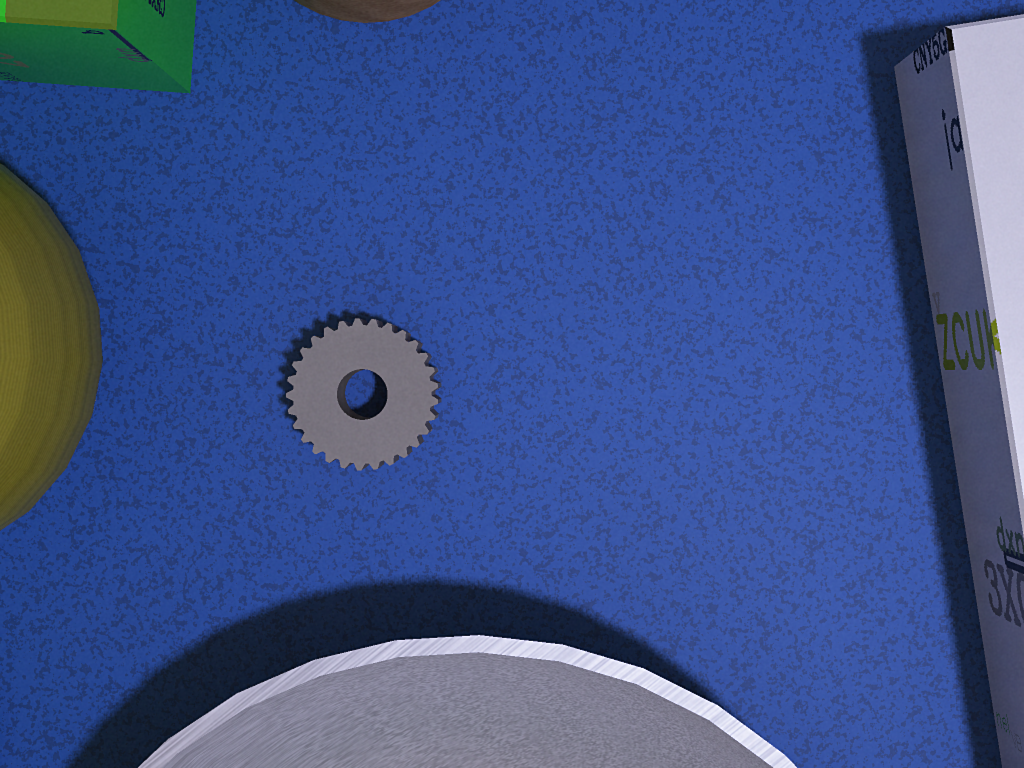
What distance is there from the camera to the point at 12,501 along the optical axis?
256 mm

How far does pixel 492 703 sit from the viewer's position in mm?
282

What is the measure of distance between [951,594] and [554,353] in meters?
0.094

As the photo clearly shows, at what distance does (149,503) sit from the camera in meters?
0.301

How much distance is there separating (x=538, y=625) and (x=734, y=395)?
0.201 feet

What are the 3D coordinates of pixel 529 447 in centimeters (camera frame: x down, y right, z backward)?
(1.3, 0.4, -30.1)

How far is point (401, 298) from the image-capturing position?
301mm

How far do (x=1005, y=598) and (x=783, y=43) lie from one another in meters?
0.118

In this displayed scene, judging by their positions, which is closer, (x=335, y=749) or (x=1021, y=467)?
(x=1021, y=467)

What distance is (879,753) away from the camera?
30.2 centimetres

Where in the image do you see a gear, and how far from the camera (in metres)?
[333, 409], 0.287 metres

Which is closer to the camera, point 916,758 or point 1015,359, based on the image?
point 1015,359

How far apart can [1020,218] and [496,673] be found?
125 mm

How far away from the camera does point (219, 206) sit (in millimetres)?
301

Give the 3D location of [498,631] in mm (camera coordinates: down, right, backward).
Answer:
(50, -3, -302)

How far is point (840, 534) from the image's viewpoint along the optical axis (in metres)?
0.302

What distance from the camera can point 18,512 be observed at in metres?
0.263
